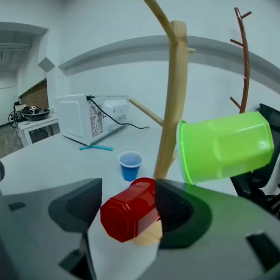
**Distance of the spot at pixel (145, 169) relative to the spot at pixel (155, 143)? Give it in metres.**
0.227 m or so.

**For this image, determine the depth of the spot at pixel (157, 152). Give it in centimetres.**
Its depth is about 46.0 cm.

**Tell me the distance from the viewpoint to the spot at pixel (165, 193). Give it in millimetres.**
About 71 mm from the camera.

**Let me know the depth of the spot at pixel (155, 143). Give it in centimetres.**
I'd estimate 54.8 cm.

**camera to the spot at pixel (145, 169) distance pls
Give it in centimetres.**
About 35.0 cm from the camera.

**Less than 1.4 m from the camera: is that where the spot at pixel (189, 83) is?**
yes

